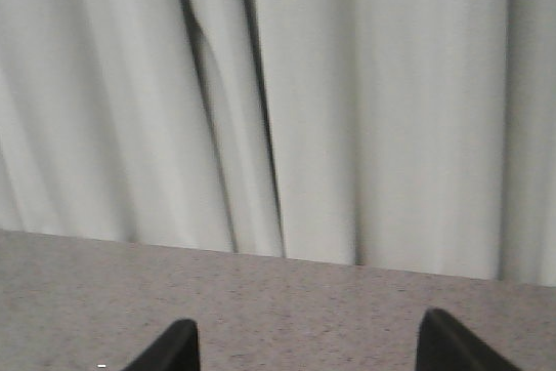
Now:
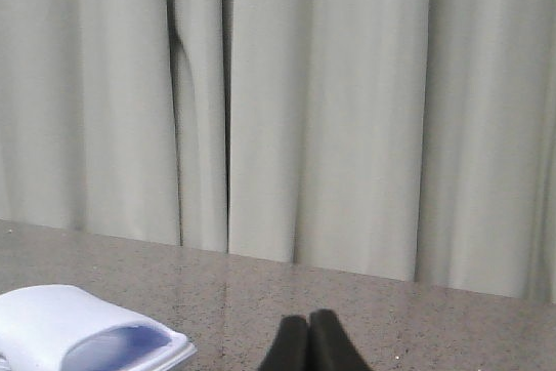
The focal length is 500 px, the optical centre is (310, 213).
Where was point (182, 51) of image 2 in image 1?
[205, 43]
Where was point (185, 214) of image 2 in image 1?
[235, 219]
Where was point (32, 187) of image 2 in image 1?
[77, 200]
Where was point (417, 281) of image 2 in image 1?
[502, 279]
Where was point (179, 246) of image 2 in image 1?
[235, 253]
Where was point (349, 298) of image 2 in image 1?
hidden
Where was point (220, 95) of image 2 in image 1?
[254, 90]
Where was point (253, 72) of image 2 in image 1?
[287, 60]
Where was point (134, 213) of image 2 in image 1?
[183, 221]
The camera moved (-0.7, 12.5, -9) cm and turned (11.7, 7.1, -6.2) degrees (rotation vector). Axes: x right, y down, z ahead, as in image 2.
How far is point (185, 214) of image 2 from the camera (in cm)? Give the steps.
Same point in image 1: (235, 219)
Lens distortion: small
With the camera's turn undone = (235, 219) rotated by (-11.7, -7.1, 6.2) degrees = (162, 312)
Parallax in y = 312 - 214 = 98 px
Pixels from centre = 312 - 213 = 99 px
Depth = (focal length · move down - pixels from centre · move ahead) / parallax = (500 · 12.5 - 99 · (-9)) / 98 = (6250 - (-891)) / 98 = 7141 / 98 = 72.9 cm
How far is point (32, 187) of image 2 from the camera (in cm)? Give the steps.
Same point in image 1: (77, 200)
Lens distortion: small
With the camera's turn undone = (77, 200) rotated by (-11.7, -7.1, 6.2) degrees = (-9, 275)
Parallax in y = 275 - 187 = 88 px
Pixels from centre = 275 - 213 = 62 px
Depth = (focal length · move down - pixels from centre · move ahead) / parallax = (500 · 12.5 - 62 · (-9)) / 88 = (6250 - (-558)) / 88 = 6808 / 88 = 77.4 cm
